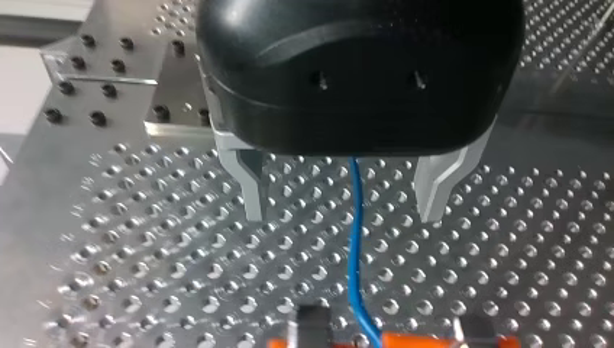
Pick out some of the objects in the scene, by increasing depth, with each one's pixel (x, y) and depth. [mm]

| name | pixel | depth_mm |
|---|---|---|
| black screw | [54, 116] | 302 |
| black screw | [97, 118] | 305 |
| black screw | [161, 112] | 309 |
| black screw | [65, 87] | 320 |
| black screw | [203, 113] | 320 |
| black screw | [109, 90] | 324 |
| metal plate | [180, 90] | 334 |
| black screw | [77, 63] | 338 |
| black screw | [118, 64] | 348 |
| black screw | [87, 41] | 356 |
| black screw | [177, 45] | 360 |
| black screw | [128, 44] | 362 |
| metal plate | [119, 41] | 364 |
| metal plate | [556, 32] | 476 |

